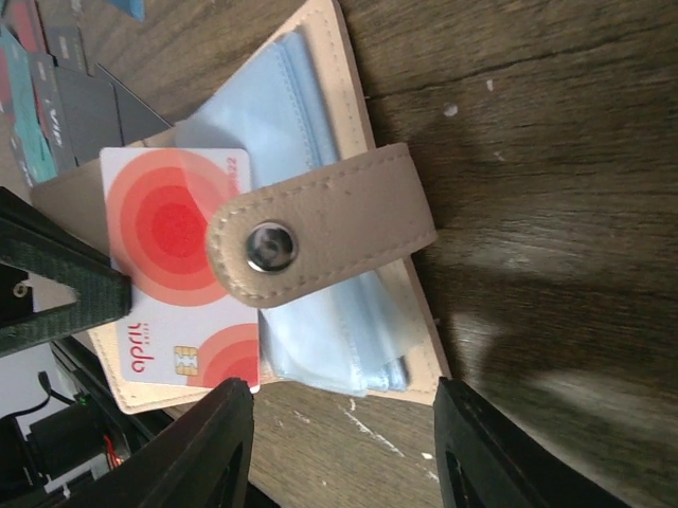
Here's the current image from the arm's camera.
In end-effector terms, how much left/right and up/down until the tool tip points at the card holder at pixel column 339, row 95?
Left: 1mm, then up: 64mm.

What is the current distance between the fingertips and the white card at pixel column 175, row 266?
81mm.

I need the approach-axis distance from the fingertips to the card holder at pixel column 339, row 95.
33mm.

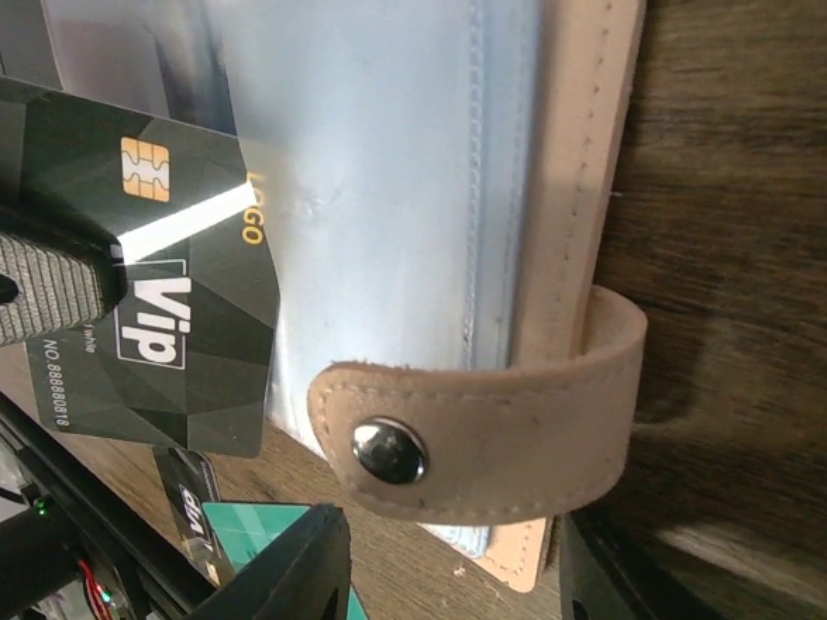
In end-effector terms, how much left/right and up/down until the tool tip points at the black Vip card at pixel column 175, row 331?
Left: 64mm, then up: 20mm.

I need the approach-axis distance from the fingertips to the black Vip card at pixel column 175, row 331.
41mm.

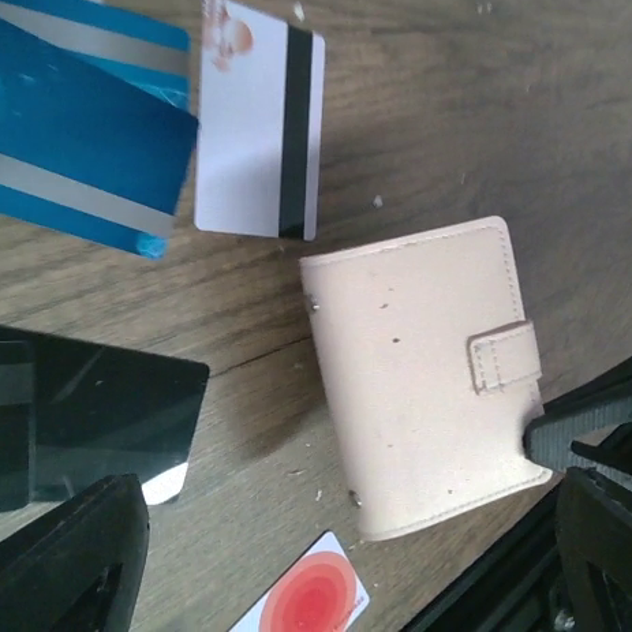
In end-effector terms, how much left/right and up/down until the tool tip points at the white striped card at pixel column 255, row 113?
Left: 37mm, then up: 53mm.

I need the approach-axis distance from the fingertips to the white striped card at pixel column 255, row 113.
149mm.

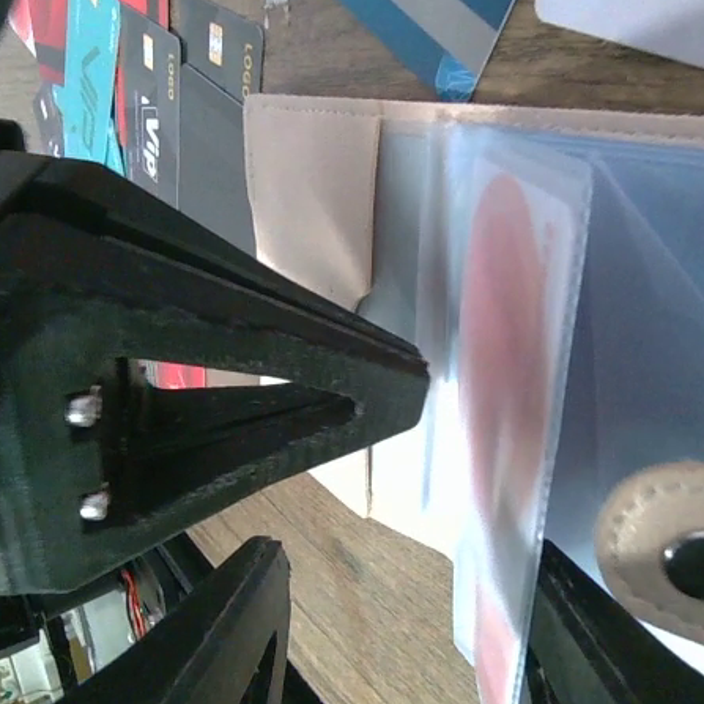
In end-effector terms, how much left/right and up/down until the tool tip points at the card at pixel column 518, row 334?
Right: 18mm, then up: 34mm.

I need the approach-axis distance from the fingertips to the card at pixel column 518, row 334.
15mm.

